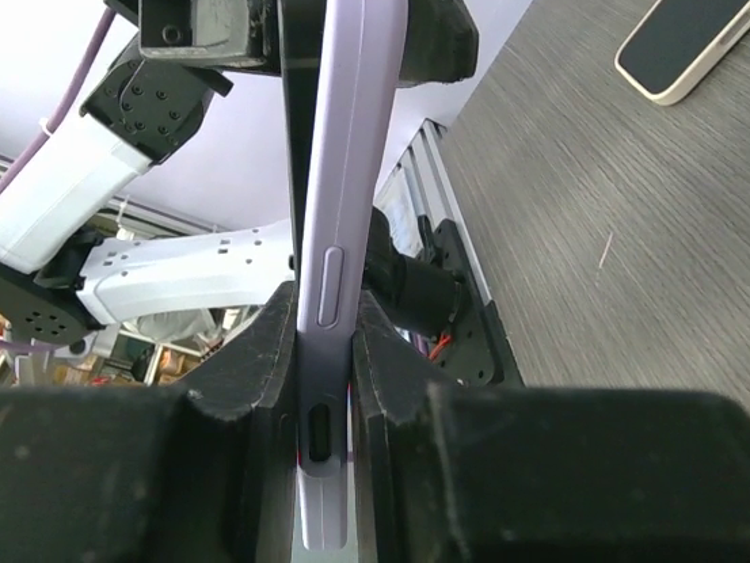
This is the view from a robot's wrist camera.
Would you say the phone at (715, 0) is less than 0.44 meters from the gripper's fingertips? Yes
